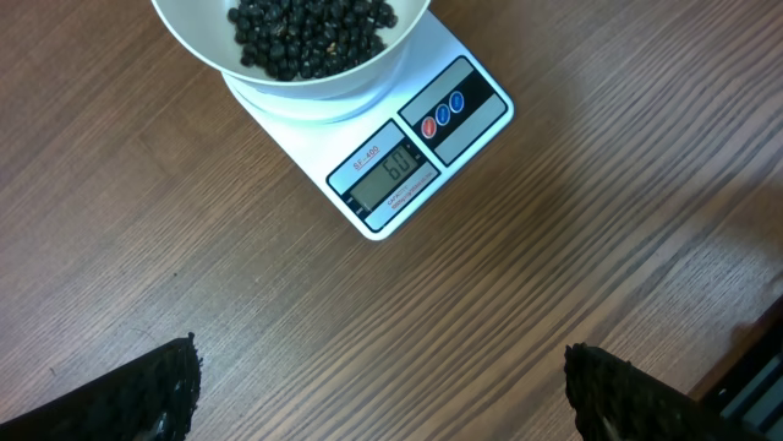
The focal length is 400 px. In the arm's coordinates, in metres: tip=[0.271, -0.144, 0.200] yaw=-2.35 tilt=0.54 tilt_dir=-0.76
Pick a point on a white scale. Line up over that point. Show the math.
White scale: at (379, 142)
Spot straight below the gripper: (393, 288)
Gap right in the image ≈ -0.011 m
Gap up in the image ≈ 0.108 m
Image right, in the arm's axes = (cos(yaw), sin(yaw)) = (cos(-2.35), sin(-2.35)) = (-0.703, -0.711)
Image up, in the arm's axes = (-sin(yaw), cos(yaw)) = (0.711, -0.703)
Move = gap right × image right + gap up × image up = -0.011 × (-0.703, -0.711) + 0.108 × (0.711, -0.703) = (0.085, -0.068) m
New position = tip + move = (0.271, -0.144) + (0.085, -0.068) = (0.356, -0.212) m
Distance to move = √(0.085² + (-0.068)²) = 0.109 m
Already lined up (within 0.02 m)? 0.109 ≥ 0.02, so no
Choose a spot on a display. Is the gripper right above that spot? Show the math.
Display: at (395, 167)
Spot straight below the gripper: (393, 288)
Gap right in the image ≈ 0.001 m
Gap up in the image ≈ 0.091 m
Image right, in the arm's axes = (cos(yaw), sin(yaw)) = (cos(-2.35), sin(-2.35)) = (-0.703, -0.711)
Image up, in the arm's axes = (-sin(yaw), cos(yaw)) = (0.711, -0.703)
Move = gap right × image right + gap up × image up = 0.001 × (-0.703, -0.711) + 0.091 × (0.711, -0.703) = (0.064, -0.065) m
New position = tip + move = (0.271, -0.144) + (0.064, -0.065) = (0.335, -0.209) m
Distance to move = √(0.064² + (-0.065)²) = 0.091 m
Lined up (within 0.02 m)? 0.091 ≥ 0.02, so no
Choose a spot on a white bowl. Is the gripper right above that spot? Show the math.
White bowl: at (197, 22)
Spot straight below the gripper: (393, 288)
Gap right in the image ≈ -0.122 m
Gap up in the image ≈ 0.166 m
Image right, in the arm's axes = (cos(yaw), sin(yaw)) = (cos(-2.35), sin(-2.35)) = (-0.703, -0.711)
Image up, in the arm's axes = (-sin(yaw), cos(yaw)) = (0.711, -0.703)
Move = gap right × image right + gap up × image up = -0.122 × (-0.703, -0.711) + 0.166 × (0.711, -0.703) = (0.204, -0.030) m
New position = tip + move = (0.271, -0.144) + (0.204, -0.030) = (0.475, -0.174) m
Distance to move = √(0.204² + (-0.030)²) = 0.206 m
Lined up (within 0.02 m)? 0.206 ≥ 0.02, so no
